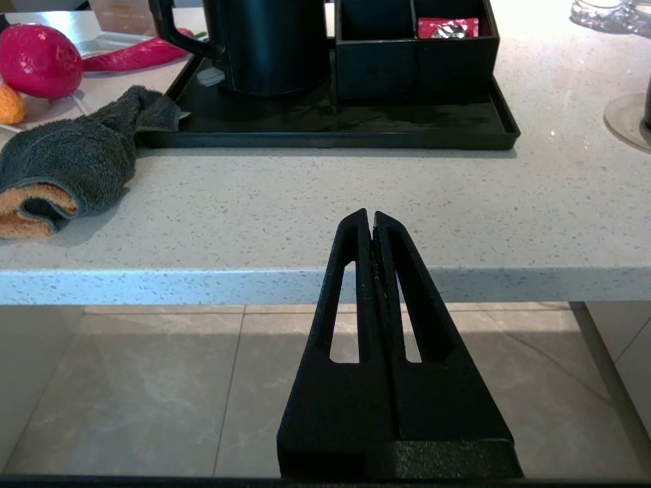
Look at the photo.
Check: the point at column 529, row 360 nearer than 3000 mm to camera?
Yes.
Distance of the point at column 452, row 241 from the lens (millimeters)? A rough figure will do. Reply in plain English.
Its depth is about 331 mm.
When you look at this picture and think about how far things are from the camera, which would you say is nearer, the point at column 552, row 252 or the point at column 59, row 94? Reply in plain English.
The point at column 552, row 252, it seems.
Along the viewing direction, how far away is the point at column 103, row 298 (millimeters)? A rough figure will do. Reply in plain English.
Somewhere near 348 mm.
Of the two, the point at column 343, row 205 and the point at column 630, row 434, which one is farther back? Reply in plain English.
The point at column 630, row 434 is the farther one.
Work out how far the point at column 552, row 252 is from the point at column 452, row 241. Give it in millimeters. A rough figure will do. Reply in plain English.
Approximately 71 mm.
Based on this photo, what's the distance between the point at column 529, row 360 and the point at column 59, row 94 (millimeters)? A rough figure will do. Reply in plain English.
My estimate is 1290 mm.
